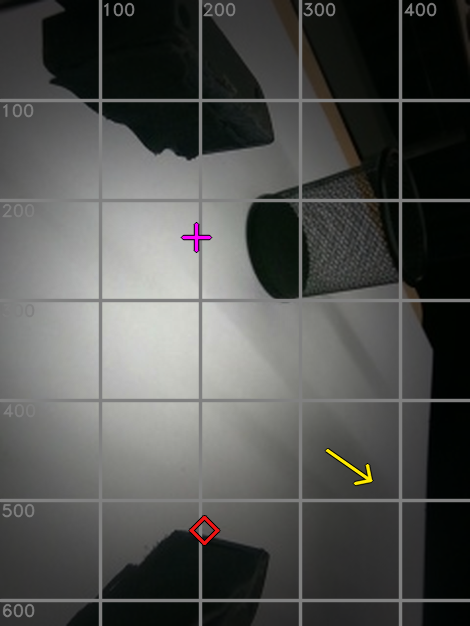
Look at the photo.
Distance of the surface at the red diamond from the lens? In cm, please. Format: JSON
{"value_cm": 23.2}
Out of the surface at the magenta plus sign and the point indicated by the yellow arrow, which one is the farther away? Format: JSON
{"value": "point indicated by the yellow arrow"}
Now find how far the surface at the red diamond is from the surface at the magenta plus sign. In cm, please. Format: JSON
{"value_cm": 16.7}
